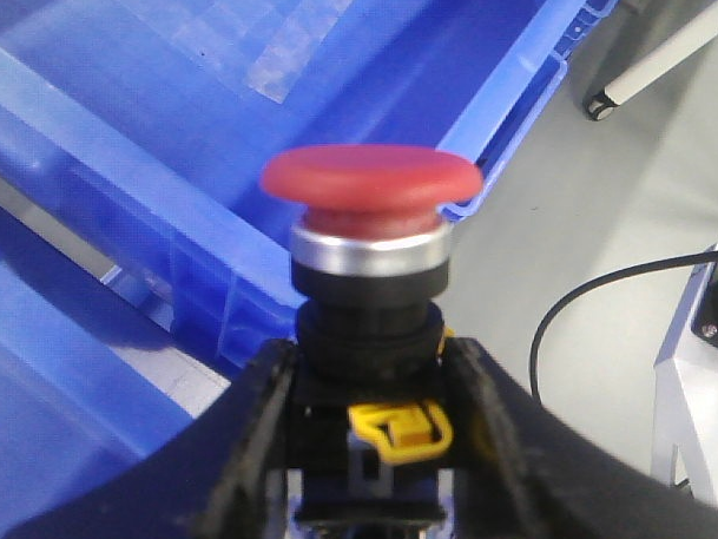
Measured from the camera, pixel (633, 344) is 1.420 m away.
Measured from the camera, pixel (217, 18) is 0.430 m away.
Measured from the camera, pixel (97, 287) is 0.323 m away.
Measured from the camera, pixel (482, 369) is 0.105 m away.
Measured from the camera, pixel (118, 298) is 0.323 m away.
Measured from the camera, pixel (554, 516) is 0.068 m away.
